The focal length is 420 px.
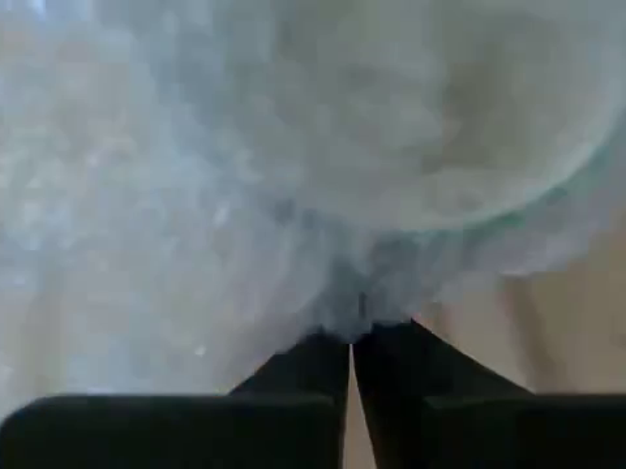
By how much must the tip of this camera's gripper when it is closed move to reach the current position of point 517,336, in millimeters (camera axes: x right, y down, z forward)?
(65, 20, 49)

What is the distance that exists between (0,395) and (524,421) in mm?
185

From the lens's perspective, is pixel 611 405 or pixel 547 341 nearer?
pixel 611 405

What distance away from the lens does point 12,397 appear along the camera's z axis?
0.511 feet

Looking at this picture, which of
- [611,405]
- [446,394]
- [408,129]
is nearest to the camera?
[611,405]

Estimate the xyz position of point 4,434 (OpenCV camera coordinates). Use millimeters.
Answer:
(-25, 16, 35)

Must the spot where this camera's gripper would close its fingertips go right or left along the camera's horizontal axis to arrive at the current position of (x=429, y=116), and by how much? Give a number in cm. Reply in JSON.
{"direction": "right", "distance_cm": 3.0}

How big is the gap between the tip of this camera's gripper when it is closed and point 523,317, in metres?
0.087

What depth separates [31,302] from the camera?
0.166 metres

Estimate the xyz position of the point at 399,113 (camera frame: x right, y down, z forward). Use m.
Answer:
(0.031, -0.043, 0.152)

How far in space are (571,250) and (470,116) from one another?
6.5 cm

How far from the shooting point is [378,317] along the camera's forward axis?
8.4cm

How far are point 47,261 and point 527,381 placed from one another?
0.615 ft

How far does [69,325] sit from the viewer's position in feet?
0.533

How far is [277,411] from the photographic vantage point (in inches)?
1.32

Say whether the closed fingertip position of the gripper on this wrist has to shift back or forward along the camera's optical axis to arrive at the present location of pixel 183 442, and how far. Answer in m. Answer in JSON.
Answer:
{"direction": "back", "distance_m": 0.074}

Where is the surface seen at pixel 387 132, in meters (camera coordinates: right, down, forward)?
(0.027, -0.037, 0.152)

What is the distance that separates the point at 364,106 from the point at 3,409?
17.2 cm

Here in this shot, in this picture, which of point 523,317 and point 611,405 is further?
point 523,317

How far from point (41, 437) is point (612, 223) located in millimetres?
195

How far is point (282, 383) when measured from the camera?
58 millimetres

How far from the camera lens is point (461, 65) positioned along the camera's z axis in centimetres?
15.3

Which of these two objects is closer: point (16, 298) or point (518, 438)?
point (518, 438)

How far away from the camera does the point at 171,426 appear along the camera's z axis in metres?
0.034

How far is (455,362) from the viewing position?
6.5cm

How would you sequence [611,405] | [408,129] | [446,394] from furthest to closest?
[408,129]
[446,394]
[611,405]
